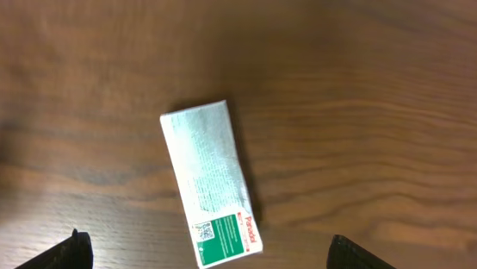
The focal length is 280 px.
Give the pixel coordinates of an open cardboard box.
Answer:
no open cardboard box visible
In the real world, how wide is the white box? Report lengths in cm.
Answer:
about 4.8cm
